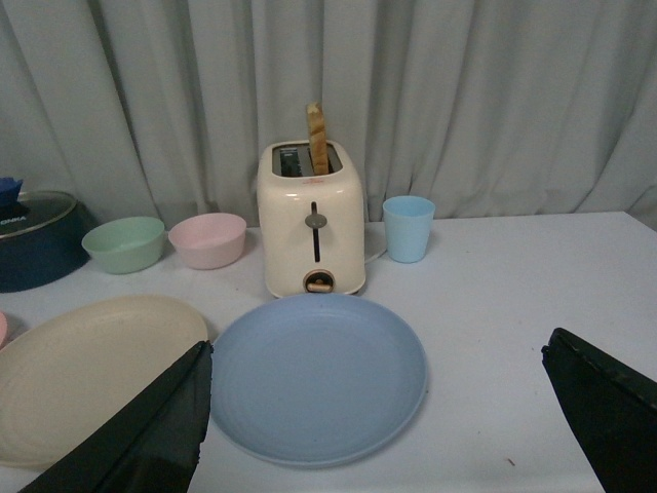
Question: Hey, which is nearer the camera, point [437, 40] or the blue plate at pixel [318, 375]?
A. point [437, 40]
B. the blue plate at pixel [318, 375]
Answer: B. the blue plate at pixel [318, 375]

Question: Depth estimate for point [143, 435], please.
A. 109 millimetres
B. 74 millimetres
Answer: B. 74 millimetres

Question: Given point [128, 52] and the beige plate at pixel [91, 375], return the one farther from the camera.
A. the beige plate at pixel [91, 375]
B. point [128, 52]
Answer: B. point [128, 52]

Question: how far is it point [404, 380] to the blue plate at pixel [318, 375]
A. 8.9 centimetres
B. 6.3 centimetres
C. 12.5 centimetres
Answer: A. 8.9 centimetres

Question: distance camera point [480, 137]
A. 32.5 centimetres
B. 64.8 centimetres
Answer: B. 64.8 centimetres

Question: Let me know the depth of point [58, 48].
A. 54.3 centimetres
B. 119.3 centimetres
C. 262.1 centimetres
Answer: A. 54.3 centimetres

